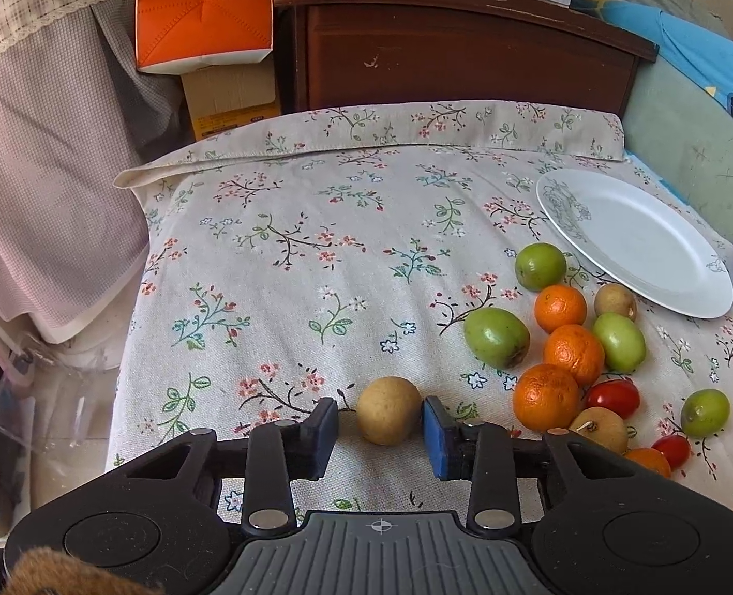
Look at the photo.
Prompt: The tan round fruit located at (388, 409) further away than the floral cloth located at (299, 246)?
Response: no

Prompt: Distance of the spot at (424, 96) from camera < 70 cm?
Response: yes

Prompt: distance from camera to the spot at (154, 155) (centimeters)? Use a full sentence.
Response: The depth of the spot at (154, 155) is 44.2 cm.

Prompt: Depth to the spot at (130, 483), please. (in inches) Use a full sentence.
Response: The spot at (130, 483) is at a depth of 2.4 in.

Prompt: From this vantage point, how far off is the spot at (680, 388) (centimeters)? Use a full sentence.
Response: The spot at (680, 388) appears at a camera distance of 16.7 cm.

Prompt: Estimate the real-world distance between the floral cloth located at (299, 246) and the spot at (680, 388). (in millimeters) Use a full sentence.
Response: Going straight from the floral cloth located at (299, 246) to the spot at (680, 388) covers 257 mm.

